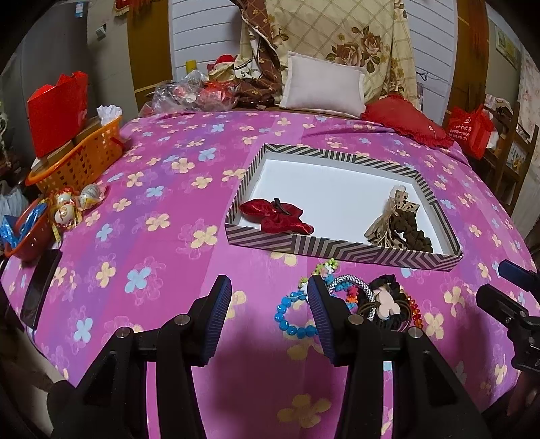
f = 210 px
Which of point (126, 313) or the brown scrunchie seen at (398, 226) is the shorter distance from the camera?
Point (126, 313)
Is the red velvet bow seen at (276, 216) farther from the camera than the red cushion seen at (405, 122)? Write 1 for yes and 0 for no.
0
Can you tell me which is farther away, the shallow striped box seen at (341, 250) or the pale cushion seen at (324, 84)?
The pale cushion
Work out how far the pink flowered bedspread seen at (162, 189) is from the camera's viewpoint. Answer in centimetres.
About 34 centimetres
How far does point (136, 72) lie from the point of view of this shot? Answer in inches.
About 34 inches
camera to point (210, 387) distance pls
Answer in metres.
About 0.14 metres
